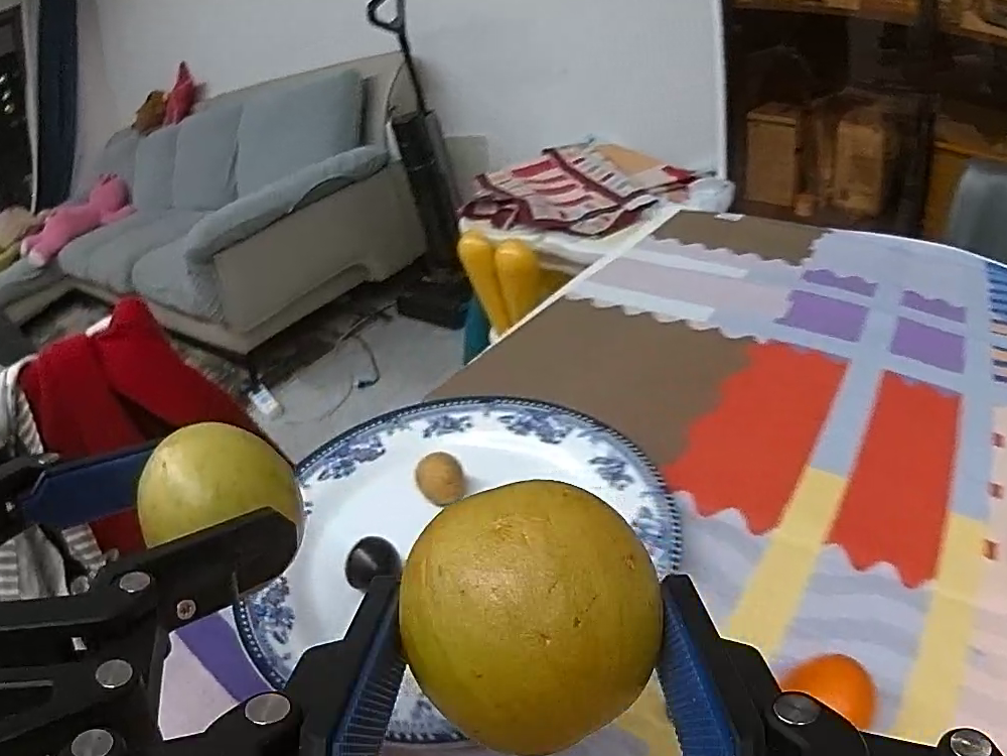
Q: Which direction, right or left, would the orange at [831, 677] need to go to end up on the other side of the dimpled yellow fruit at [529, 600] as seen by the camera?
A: left
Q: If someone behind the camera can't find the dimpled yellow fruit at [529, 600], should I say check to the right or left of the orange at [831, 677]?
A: left
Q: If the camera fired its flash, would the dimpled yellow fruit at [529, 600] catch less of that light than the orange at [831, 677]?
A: no
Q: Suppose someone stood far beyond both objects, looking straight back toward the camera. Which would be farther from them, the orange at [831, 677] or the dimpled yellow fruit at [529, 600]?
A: the dimpled yellow fruit
